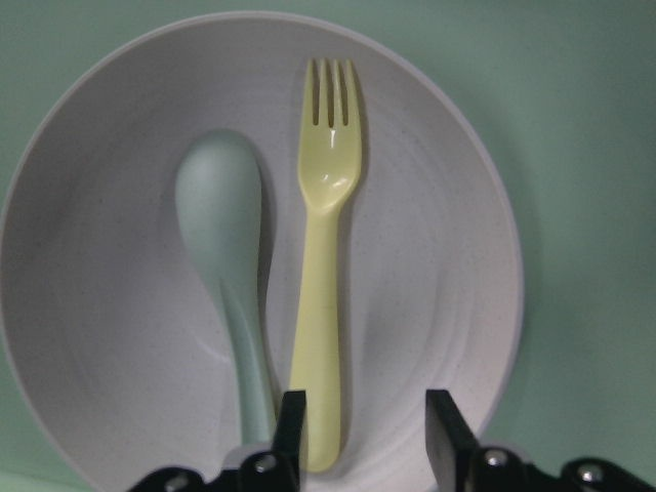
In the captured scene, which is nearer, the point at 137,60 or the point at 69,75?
the point at 137,60

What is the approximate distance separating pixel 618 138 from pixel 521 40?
2.11 inches

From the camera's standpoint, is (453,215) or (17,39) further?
(17,39)

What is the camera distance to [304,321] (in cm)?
18.8

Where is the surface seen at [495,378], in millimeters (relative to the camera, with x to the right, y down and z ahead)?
(58, 46, 167)

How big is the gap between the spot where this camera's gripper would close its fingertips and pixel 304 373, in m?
0.04

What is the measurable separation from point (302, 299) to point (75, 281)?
0.316ft

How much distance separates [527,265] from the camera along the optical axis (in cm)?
18.9

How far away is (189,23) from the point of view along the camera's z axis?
0.17 meters

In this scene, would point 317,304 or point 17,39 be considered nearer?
point 317,304

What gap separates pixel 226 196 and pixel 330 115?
0.05 metres

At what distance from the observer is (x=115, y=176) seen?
19.7 centimetres

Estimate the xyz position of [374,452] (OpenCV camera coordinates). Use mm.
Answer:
(18, 81, 188)

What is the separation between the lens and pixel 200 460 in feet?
0.65

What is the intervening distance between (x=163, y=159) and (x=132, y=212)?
0.086 ft

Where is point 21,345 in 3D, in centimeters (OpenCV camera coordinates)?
(-12.2, 3.9, 18.7)

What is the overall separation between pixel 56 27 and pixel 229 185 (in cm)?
11.0

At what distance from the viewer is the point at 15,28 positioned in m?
0.21

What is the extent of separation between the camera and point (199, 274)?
19.0 cm

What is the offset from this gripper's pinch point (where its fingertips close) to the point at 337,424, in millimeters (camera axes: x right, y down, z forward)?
(-9, 12, 26)

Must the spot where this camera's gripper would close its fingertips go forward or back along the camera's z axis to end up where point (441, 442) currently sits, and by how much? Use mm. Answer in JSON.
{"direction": "back", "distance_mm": 36}

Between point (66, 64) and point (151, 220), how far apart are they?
0.261ft

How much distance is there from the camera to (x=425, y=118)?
0.562 feet

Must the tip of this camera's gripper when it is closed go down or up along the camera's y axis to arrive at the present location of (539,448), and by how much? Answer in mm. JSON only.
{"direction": "down", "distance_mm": 22}

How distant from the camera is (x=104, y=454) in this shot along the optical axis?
19.1 cm
